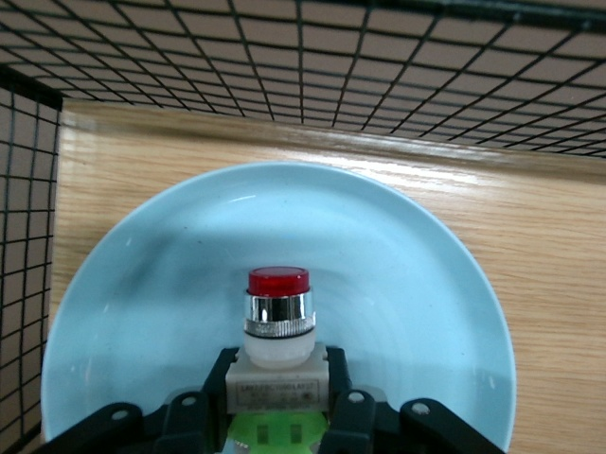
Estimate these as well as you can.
[INFO] depth reading for the spot at pixel (302, 306) (meters): 0.140
[INFO] the plate @ (408, 275) distance from viewpoint (meters): 0.161
[INFO] distance from camera to the spot at pixel (553, 162) (meters): 0.163
[INFO] lens-to-spot at pixel (218, 172) distance (meters): 0.144
[INFO] depth reading for the spot at pixel (186, 217) (meters): 0.153
[INFO] the spot at pixel (495, 61)-the spot at pixel (524, 344) closer to camera: spot at pixel (495, 61)
[INFO] Euclidean the spot at pixel (553, 162)–the plate @ (408, 275) (meters): 0.083
